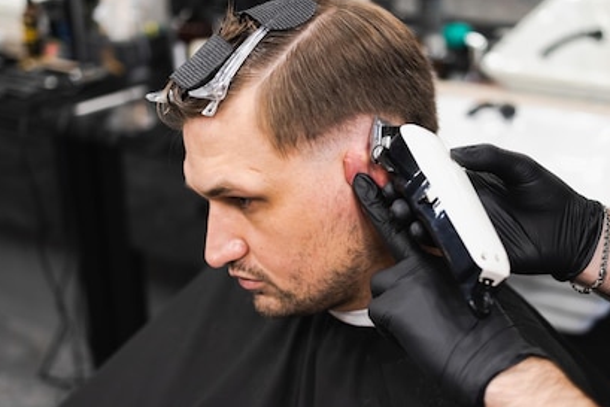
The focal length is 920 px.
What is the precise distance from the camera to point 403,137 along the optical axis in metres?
1.19

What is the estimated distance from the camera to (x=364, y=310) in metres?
1.50

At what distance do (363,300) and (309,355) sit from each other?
0.15 m

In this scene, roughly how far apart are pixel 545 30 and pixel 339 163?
1396 millimetres

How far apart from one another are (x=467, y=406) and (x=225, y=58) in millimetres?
621

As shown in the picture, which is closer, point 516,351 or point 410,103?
point 516,351

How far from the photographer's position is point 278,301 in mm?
1463

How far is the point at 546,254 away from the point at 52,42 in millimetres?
2405

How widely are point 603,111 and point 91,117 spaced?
1.43 m

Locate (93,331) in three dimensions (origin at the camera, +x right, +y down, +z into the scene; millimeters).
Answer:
(-680, 413, 3004)

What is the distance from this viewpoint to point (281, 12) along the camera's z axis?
4.55 ft

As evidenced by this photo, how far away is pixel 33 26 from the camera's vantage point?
10.5 ft

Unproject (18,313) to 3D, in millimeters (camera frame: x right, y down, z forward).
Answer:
(-1101, 426, 3616)

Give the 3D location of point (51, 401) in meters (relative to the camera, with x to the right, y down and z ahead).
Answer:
(-0.84, 0.66, 3.09)

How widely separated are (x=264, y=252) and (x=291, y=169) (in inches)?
5.9

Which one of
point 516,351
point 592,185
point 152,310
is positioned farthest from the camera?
point 152,310

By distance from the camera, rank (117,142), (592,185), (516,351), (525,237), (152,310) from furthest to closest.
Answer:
(152,310) → (117,142) → (592,185) → (525,237) → (516,351)

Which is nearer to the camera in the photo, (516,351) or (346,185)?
(516,351)

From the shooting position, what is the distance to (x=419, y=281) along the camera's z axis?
3.74 ft

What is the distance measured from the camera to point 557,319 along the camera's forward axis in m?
1.81

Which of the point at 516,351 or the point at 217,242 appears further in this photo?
the point at 217,242

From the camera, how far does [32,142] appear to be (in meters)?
2.86

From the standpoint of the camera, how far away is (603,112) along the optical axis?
2.33 metres
